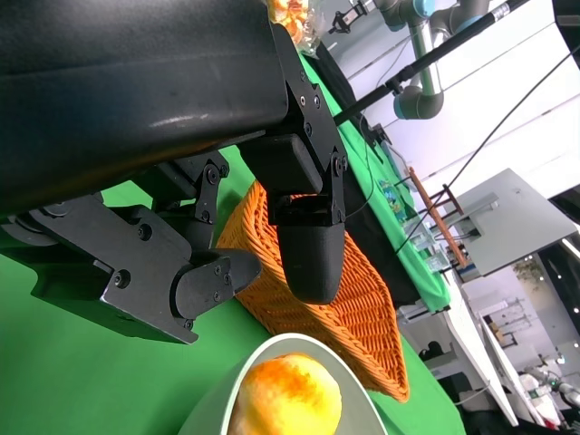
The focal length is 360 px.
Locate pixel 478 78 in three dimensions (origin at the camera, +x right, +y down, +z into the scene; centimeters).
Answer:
(92.7, -71.5, 178.8)

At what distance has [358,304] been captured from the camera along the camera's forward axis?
1.744ft

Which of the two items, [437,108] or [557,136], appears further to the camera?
[557,136]

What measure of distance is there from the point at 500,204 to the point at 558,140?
28.13 inches

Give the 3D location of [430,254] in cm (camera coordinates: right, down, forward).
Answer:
(41.2, 11.0, 108.4)

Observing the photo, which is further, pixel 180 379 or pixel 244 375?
pixel 180 379

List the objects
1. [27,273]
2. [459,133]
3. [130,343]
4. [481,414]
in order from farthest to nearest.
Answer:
[459,133], [481,414], [130,343], [27,273]

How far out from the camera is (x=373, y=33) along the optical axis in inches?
65.51

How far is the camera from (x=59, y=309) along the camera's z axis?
22.1 centimetres

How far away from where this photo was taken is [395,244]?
3.254 feet

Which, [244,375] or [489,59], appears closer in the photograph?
[244,375]

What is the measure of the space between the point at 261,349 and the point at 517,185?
163.3 cm

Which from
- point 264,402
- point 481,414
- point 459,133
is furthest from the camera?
point 459,133

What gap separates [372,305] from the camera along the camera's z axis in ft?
1.730

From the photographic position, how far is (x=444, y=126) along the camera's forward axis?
1.903 m

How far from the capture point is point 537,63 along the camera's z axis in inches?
68.34

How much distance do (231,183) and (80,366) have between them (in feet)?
0.975

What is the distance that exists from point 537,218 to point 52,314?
5.035ft

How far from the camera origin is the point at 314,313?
33.3cm

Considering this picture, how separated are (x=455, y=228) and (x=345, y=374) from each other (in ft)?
4.830

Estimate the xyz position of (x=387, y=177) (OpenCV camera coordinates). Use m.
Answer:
(0.315, -0.142, 1.225)

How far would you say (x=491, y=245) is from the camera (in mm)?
1400

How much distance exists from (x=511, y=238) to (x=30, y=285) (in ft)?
4.953
